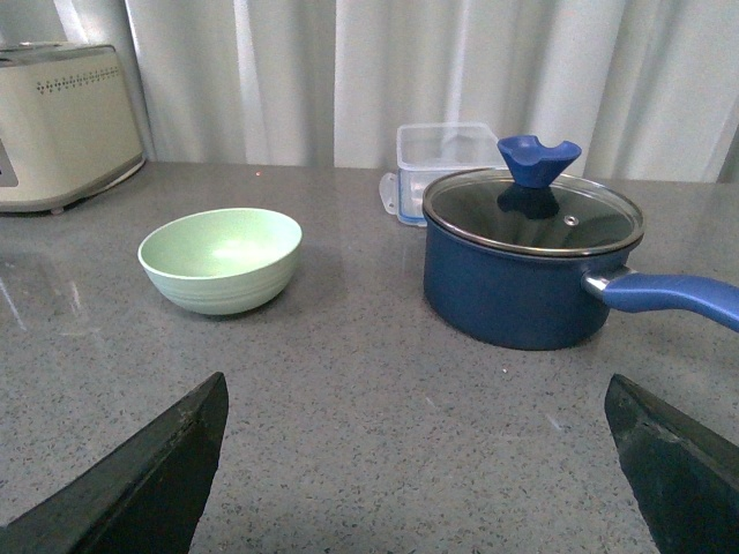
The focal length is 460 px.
[request] What depth does the camera see the dark navy pot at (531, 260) at? (in cm) Just the number.
[reply] 29
[request] gripper axis vs the dark navy pot: inside 5 centimeters? Return a boolean.
[reply] False
[request] the green bowl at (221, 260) less than 70 centimeters from the end effector fingertips
Return a boolean.
[reply] True
